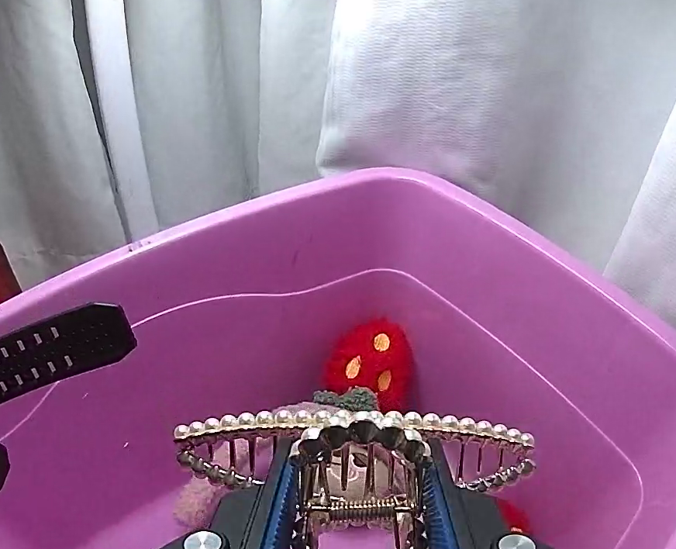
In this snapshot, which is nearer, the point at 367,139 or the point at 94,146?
the point at 367,139

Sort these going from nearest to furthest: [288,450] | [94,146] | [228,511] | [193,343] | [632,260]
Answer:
1. [228,511]
2. [288,450]
3. [632,260]
4. [193,343]
5. [94,146]

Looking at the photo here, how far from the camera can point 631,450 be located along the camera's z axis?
0.201 metres

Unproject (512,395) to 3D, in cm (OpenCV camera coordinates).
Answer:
(10.6, 7.2, 26.9)

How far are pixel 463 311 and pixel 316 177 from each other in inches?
7.76

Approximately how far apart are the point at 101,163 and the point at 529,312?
0.366 metres

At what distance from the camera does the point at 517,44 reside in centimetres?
21.9

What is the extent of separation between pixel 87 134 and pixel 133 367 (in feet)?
0.759

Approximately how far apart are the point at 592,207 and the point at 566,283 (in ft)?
0.262

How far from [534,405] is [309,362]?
0.157 meters

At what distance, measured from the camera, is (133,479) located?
280mm

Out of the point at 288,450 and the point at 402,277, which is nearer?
the point at 288,450

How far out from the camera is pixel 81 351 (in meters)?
0.137

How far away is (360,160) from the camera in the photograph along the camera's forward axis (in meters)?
0.299

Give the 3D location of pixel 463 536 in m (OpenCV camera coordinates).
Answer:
(0.023, 0.047, 0.075)

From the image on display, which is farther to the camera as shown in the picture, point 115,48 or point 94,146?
point 94,146

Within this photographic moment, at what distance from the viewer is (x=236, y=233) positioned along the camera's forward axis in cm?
25.1

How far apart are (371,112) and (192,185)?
0.245 metres

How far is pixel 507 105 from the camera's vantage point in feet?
0.803

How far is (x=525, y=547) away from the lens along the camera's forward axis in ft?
0.222

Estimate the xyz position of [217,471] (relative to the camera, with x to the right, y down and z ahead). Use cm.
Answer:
(-3.8, 6.0, 13.5)

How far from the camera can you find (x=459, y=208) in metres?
0.268

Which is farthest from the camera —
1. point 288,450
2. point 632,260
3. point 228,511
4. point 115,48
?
point 115,48
